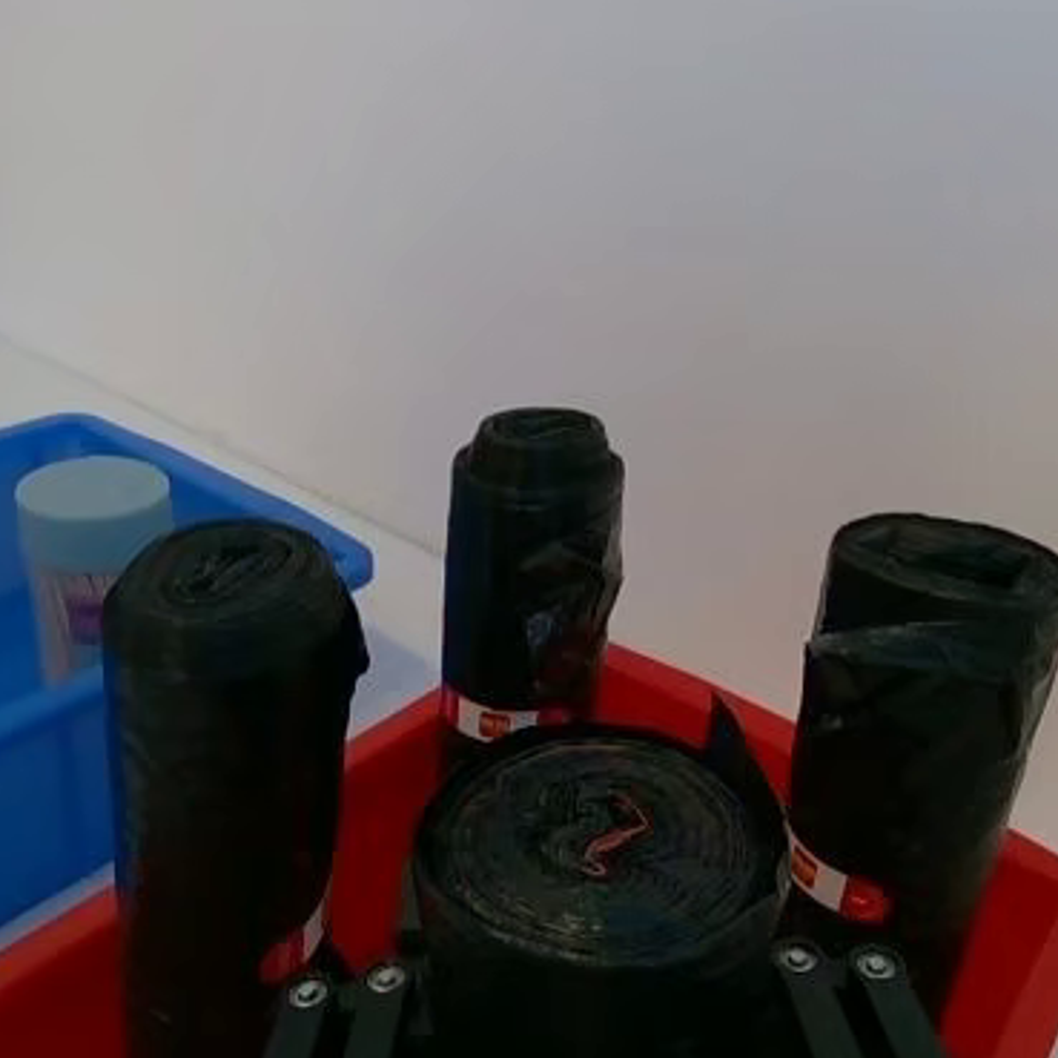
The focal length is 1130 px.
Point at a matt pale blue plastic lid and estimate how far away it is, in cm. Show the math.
Location: (93, 508)
Edges: (18, 514), (170, 514)
Span in pixels = 170 - 18 = 152 px
True span ≈ 4.7 cm
Depth = focal length · true span / span in pixels = 1130 · 4.7 / 152 = 34.9 cm
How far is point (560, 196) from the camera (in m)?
0.43
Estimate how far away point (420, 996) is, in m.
0.14
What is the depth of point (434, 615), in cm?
49.6
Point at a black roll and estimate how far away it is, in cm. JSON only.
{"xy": [233, 643], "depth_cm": 17.2}
